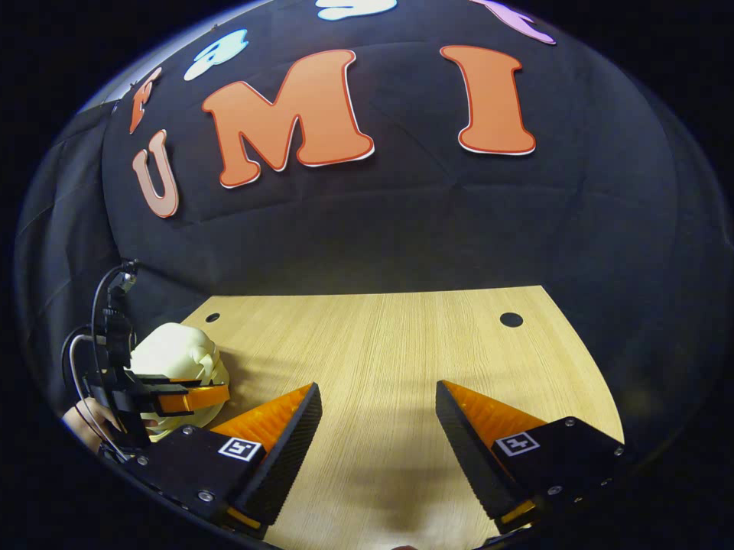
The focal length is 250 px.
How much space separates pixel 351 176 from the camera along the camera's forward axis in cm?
45.0

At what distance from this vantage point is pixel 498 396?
314 millimetres

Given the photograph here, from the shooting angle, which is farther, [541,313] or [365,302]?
[365,302]

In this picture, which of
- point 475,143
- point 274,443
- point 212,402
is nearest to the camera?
point 274,443

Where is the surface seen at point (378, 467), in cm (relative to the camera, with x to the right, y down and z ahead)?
(1.5, 30.9, 24.6)

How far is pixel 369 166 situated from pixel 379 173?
0.081 ft

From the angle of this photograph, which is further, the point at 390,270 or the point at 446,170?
the point at 390,270

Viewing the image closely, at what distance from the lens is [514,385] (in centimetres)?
32.4

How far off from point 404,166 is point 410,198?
0.249 ft

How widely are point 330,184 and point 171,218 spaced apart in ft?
1.753

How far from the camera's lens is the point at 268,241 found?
58.2 centimetres

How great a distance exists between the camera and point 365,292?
657 mm

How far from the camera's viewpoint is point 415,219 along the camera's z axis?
49.6 cm

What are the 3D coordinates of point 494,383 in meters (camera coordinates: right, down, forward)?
(0.218, 0.210, 0.340)

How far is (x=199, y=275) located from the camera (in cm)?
70.5

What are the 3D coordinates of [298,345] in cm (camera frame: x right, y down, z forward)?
(-15.7, 18.3, 52.6)

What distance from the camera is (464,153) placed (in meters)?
0.388

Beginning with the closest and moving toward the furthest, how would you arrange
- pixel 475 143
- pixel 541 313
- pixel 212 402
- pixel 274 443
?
pixel 274 443 < pixel 212 402 < pixel 475 143 < pixel 541 313

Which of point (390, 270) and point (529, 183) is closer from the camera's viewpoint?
point (529, 183)

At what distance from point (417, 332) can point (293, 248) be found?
37.2cm

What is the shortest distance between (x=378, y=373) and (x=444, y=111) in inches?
22.37

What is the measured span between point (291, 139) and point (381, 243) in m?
0.324

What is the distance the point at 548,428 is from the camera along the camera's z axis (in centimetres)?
6.1
